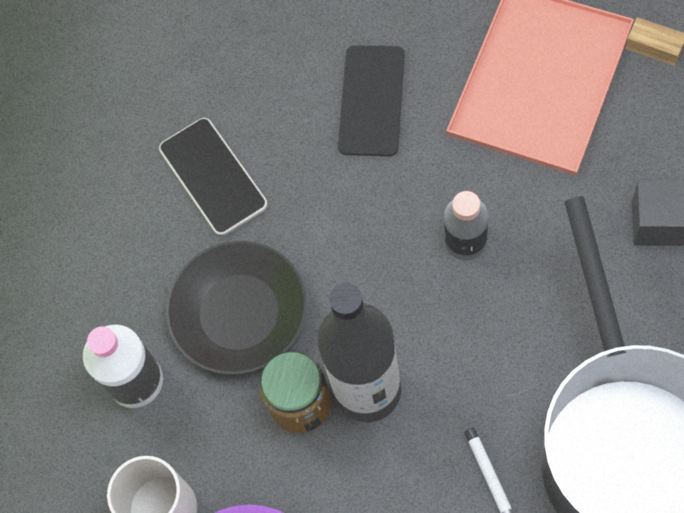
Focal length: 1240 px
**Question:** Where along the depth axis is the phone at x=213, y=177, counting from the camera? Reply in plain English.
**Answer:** 1.53 m or so.

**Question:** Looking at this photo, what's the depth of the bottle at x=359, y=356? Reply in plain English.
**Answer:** Close to 1.21 m.

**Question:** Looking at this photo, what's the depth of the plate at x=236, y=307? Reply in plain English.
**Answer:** It's about 1.46 m away.

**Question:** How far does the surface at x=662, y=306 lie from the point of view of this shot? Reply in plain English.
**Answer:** 1.42 m, roughly.

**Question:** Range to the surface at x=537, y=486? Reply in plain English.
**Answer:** Close to 1.36 m.

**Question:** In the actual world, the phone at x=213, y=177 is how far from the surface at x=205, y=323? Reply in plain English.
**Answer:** ~0.19 m

